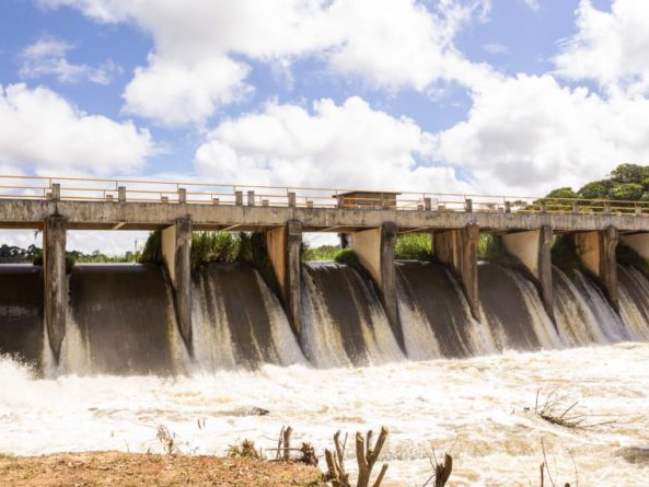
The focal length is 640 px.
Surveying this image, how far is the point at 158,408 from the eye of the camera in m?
16.9

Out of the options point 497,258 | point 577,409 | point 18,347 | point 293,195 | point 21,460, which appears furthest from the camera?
point 497,258

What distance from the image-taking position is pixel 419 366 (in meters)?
23.4

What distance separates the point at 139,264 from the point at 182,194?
4.12 m

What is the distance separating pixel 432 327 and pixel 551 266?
8.66 metres

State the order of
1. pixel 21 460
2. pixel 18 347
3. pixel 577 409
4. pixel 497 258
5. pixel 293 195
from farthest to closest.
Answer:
pixel 497 258 > pixel 293 195 > pixel 18 347 > pixel 577 409 > pixel 21 460

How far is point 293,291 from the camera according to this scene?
2385cm

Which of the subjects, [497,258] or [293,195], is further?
[497,258]

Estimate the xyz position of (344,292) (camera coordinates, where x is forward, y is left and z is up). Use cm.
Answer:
(2618, -81, -201)

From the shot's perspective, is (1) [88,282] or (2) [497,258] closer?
(1) [88,282]

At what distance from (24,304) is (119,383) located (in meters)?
4.64

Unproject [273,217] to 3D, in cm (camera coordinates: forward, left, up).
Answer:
(2436, 193, 99)

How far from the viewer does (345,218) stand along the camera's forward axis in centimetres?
2579

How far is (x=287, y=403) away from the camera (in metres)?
17.7

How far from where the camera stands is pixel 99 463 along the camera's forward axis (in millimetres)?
10986

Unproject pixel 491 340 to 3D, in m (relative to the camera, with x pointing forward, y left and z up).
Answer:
(26.74, -7.06, -4.10)

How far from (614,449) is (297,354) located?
1200 centimetres

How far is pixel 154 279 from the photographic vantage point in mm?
24160

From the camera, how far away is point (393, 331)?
25254 mm

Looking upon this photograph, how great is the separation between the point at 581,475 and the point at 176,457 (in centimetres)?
718

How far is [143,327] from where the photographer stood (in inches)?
861

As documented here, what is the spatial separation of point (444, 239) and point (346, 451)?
1912 centimetres

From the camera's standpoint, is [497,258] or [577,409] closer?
[577,409]
